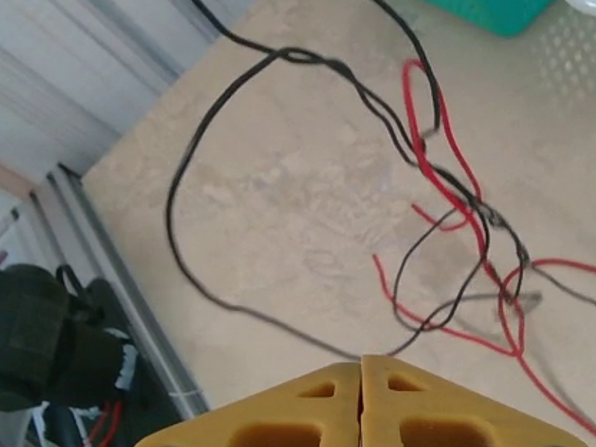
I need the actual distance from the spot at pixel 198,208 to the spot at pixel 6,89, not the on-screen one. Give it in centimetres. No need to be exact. 28 centimetres
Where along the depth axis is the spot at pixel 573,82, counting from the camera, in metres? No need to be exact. 0.39 metres
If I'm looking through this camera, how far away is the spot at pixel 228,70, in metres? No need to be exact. 0.63 metres
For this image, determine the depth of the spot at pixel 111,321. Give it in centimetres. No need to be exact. 54 centimetres
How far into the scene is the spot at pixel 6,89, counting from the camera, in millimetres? 644 millimetres
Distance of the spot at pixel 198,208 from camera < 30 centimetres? No
